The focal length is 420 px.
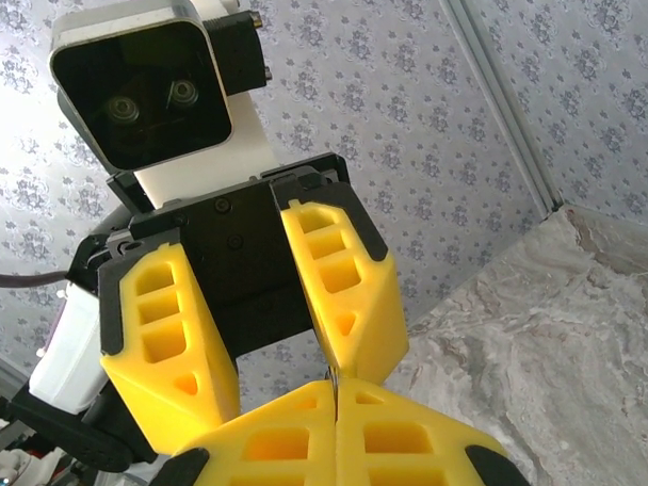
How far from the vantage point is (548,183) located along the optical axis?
2.809 ft

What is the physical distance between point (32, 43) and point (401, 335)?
0.732 meters

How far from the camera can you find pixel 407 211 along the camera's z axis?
0.830 m

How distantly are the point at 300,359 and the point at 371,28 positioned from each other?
0.652 metres

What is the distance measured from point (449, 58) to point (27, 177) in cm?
74.1

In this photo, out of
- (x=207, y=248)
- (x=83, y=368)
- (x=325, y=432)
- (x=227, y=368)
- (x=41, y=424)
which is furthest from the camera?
(x=41, y=424)

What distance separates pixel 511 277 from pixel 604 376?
262 millimetres

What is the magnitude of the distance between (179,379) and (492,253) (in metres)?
0.908

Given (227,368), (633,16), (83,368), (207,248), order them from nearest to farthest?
(227,368) → (207,248) → (83,368) → (633,16)

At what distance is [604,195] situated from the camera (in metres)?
0.738

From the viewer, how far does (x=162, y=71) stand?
124 mm

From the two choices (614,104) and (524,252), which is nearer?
(614,104)

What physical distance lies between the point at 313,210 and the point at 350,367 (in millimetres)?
57

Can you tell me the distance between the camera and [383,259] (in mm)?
118

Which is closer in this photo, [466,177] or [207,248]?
[207,248]

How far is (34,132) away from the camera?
641 millimetres

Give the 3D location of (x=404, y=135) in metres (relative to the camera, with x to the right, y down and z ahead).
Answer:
(0.151, -0.201, 0.779)

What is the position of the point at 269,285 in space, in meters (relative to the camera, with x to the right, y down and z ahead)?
(-0.022, 0.017, 0.168)

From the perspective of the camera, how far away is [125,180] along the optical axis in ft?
0.765

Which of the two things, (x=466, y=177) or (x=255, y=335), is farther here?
(x=466, y=177)

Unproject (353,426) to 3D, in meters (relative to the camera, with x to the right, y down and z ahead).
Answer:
(0.005, 0.031, 0.070)

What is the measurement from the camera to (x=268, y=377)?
2.874ft

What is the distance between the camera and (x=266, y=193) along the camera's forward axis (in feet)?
0.505
